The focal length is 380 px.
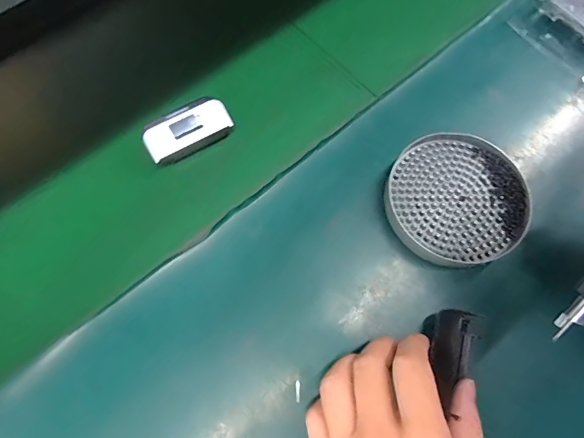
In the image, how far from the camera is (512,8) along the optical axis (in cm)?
40.4

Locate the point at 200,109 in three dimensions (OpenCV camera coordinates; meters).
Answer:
(-0.082, -0.098, 0.345)

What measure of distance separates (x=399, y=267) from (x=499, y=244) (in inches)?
3.22

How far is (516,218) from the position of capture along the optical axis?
31.8cm

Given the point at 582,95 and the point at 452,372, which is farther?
the point at 582,95

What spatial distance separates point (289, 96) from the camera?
1.355ft

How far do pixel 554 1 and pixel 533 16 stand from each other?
27 mm

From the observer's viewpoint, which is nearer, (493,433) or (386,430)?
(386,430)

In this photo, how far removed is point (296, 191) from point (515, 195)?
7.22 inches

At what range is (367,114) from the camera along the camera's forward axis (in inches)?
13.89

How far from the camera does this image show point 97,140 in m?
0.55

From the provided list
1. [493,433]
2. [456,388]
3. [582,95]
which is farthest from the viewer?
[582,95]

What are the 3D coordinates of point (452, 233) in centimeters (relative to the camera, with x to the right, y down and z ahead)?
(13.2, 1.2, 31.4)

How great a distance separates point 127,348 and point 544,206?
36.0 centimetres

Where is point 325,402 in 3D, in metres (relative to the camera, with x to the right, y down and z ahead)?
(0.022, 0.117, 0.245)

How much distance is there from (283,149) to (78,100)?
0.31 meters

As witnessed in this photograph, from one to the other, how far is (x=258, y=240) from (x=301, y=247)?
0.04 metres

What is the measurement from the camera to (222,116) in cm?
34.7

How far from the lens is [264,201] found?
1.047 feet

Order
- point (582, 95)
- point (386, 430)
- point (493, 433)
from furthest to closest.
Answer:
point (582, 95), point (493, 433), point (386, 430)

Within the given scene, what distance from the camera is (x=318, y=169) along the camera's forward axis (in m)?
0.33

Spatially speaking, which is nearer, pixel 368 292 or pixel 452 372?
pixel 452 372

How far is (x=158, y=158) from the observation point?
336 millimetres
